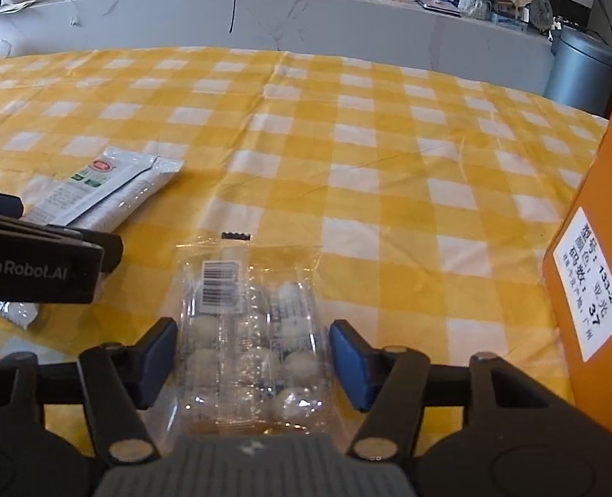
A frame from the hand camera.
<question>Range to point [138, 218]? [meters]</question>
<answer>0.211 m</answer>
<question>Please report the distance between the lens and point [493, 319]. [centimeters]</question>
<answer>18.4 cm</answer>
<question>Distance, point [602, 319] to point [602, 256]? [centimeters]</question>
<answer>2.8 cm</answer>
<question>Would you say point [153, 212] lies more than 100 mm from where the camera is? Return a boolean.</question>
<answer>true</answer>
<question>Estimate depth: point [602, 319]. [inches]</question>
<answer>5.7 in</answer>
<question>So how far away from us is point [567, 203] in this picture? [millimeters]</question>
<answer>262 mm</answer>
